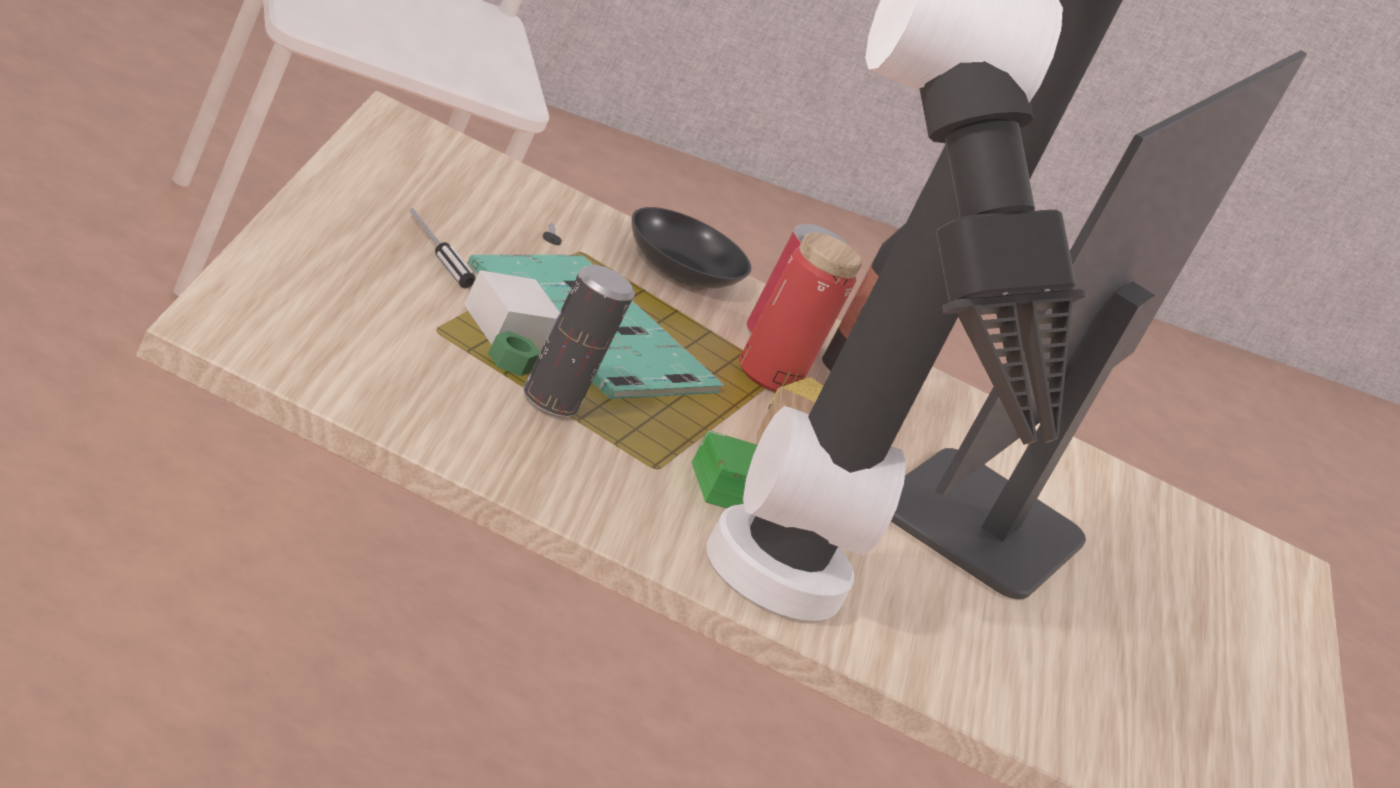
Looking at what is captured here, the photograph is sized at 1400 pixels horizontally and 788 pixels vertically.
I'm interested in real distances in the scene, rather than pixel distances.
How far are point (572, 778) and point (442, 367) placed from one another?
1.19 meters

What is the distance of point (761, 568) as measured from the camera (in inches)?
93.22

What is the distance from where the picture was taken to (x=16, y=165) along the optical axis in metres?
4.35

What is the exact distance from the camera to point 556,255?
2.80 m

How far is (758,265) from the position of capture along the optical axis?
209.77 inches

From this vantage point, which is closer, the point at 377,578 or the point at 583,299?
the point at 583,299

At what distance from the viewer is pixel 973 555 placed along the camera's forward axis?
2626 mm

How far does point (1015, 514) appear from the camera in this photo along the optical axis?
2668 mm

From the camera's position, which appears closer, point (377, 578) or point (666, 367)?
point (666, 367)

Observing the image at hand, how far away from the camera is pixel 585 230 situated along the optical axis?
291.0cm

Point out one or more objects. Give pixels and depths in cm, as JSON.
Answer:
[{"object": "jar", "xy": [800, 312], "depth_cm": 272.2}, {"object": "screwdriver", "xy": [449, 257], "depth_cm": 267.4}]

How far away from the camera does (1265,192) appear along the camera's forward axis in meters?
5.94

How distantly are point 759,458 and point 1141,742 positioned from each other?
0.42 meters

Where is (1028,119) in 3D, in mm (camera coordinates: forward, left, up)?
(1988, -232, 194)

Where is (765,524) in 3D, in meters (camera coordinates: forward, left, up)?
(2.392, -0.056, -0.111)

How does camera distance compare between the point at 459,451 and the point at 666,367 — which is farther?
the point at 666,367

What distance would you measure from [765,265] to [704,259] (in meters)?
2.39

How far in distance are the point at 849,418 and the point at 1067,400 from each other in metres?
0.36
